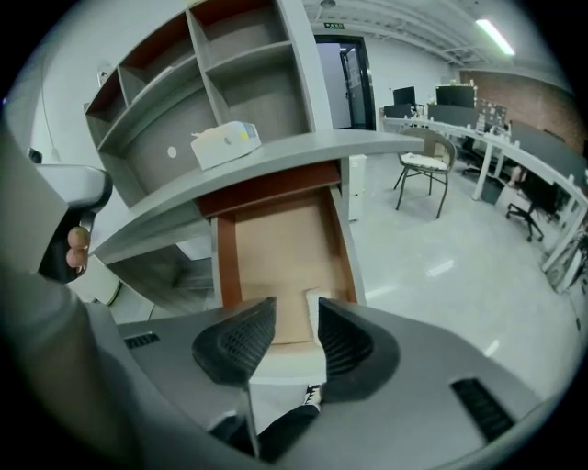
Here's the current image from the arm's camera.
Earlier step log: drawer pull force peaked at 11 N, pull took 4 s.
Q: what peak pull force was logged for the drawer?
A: 11 N
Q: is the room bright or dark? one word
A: Bright
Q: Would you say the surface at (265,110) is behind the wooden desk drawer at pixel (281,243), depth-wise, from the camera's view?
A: Yes.
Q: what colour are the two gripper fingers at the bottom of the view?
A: The gripper fingers are black.
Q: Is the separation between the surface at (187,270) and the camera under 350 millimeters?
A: No.
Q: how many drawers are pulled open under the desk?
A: One drawer is pulled open.
